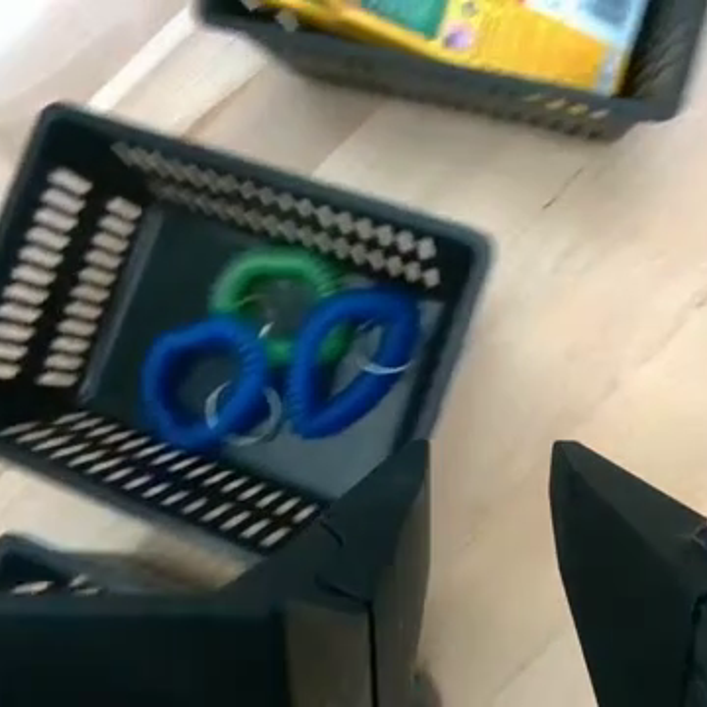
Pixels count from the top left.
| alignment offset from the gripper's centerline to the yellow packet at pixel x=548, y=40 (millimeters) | 30 right, then 84 up |
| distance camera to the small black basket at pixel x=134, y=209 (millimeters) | 244 |
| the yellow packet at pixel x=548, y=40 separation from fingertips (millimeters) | 170 |
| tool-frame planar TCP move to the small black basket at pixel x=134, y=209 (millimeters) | 125 left, then 27 up |
